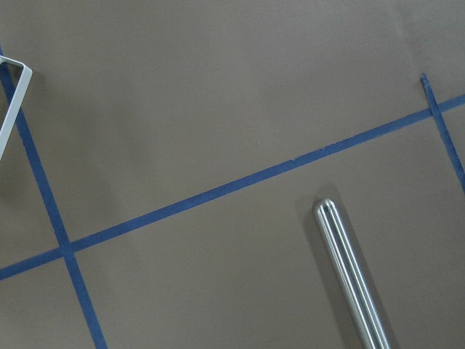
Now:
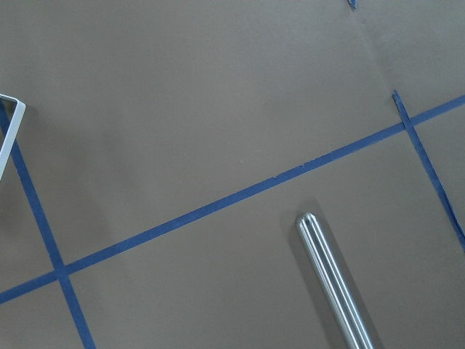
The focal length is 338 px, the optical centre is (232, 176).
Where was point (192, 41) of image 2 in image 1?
[212, 10]
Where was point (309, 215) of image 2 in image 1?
[327, 201]
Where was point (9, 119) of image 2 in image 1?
[15, 85]
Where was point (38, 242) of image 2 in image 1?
[43, 217]
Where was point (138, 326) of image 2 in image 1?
[145, 308]
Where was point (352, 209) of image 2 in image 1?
[372, 197]
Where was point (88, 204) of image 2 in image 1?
[96, 180]
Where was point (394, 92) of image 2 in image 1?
[423, 76]
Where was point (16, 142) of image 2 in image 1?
[21, 110]
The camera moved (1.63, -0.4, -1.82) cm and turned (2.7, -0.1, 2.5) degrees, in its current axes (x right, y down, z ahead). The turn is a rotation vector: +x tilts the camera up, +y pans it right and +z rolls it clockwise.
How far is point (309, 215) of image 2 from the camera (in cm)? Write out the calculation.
In image 1: (327, 201)
Lens distortion: small
Corrected for the turn = (327, 201) rotated by (-2.7, 0.1, -2.5) degrees = (329, 213)
Parallax in x = 329 − 309 = 20 px
Pixels from centre = 329 − 232 = 97 px
Depth = (focal length × move right − pixels from centre × move ahead) ÷ parallax = (338 × 1.63 − 97 × (-1.82)) ÷ 20 = (550.94 − (-176.54)) ÷ 20 = 727.48 ÷ 20 = 36.4 cm
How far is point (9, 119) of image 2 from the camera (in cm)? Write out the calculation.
In image 1: (15, 85)
Lens distortion: small
Corrected for the turn = (15, 85) rotated by (-2.7, 0.1, -2.5) degrees = (15, 111)
Parallax in y = 111 − 119 = -8 px, too small to triangulate
Estimated depth ≈ 34.2 cm
